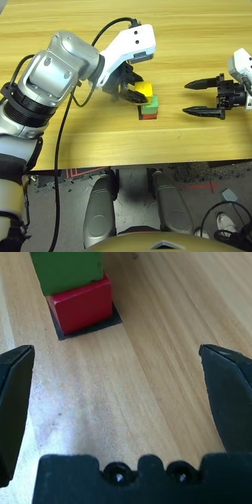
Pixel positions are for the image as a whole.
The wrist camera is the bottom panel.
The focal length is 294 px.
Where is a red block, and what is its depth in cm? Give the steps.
Pixel: (83, 307)
Opposite edges: (55, 317), (111, 294)
Apparent size = √((111 − 55)² + (317 − 294)²) = 61 px
True size ≈ 4.0 cm
Distance = focal length × true size / apparent size = 294 × 4.0 / 61 = 19.3 cm
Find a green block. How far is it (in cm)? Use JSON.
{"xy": [65, 253], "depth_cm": 15.9}
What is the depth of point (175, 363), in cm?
19.6
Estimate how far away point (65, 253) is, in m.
0.160
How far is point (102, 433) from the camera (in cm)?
17.7
